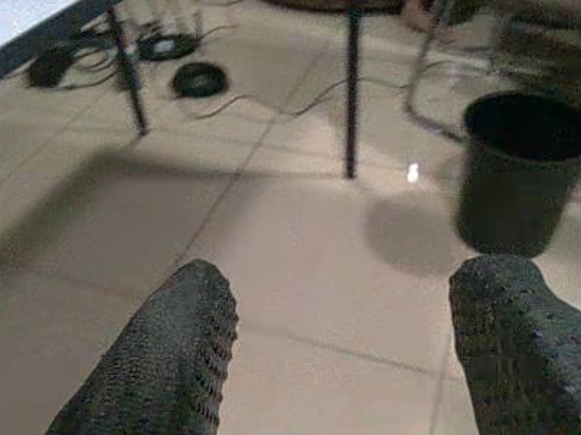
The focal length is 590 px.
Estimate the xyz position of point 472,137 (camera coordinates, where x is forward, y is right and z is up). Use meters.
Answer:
(1.039, 0.320, 0.140)

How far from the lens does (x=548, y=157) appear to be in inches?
46.67

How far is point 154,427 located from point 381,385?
3.110ft

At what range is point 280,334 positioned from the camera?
3.427ft

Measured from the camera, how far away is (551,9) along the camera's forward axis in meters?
1.11

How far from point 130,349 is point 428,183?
131.6cm

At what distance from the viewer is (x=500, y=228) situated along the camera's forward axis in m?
1.10

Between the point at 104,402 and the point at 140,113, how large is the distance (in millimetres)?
1527

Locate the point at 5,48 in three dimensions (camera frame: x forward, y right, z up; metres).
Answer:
(0.365, -0.175, 0.104)

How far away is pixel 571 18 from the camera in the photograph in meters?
1.09

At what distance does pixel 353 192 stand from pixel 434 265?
0.27 metres

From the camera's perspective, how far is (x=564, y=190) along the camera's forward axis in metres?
1.02

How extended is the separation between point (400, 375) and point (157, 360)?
3.132 feet

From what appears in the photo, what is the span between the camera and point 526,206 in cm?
103.7

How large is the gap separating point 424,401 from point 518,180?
0.40m

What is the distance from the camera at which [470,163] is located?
3.521ft

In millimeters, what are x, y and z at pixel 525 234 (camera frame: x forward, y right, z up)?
(1090, 438, -31)

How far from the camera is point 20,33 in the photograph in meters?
0.37
